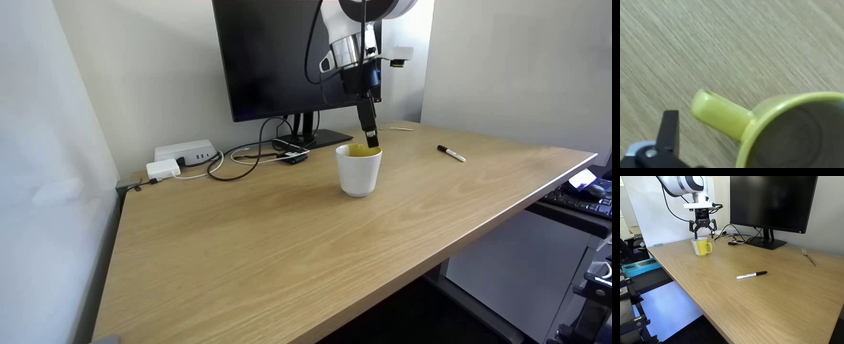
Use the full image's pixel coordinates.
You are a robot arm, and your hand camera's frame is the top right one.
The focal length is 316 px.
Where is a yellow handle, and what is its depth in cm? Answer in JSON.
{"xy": [723, 113], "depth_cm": 17.5}
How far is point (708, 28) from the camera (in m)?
0.258
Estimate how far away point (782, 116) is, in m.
0.254
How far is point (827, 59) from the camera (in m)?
0.261
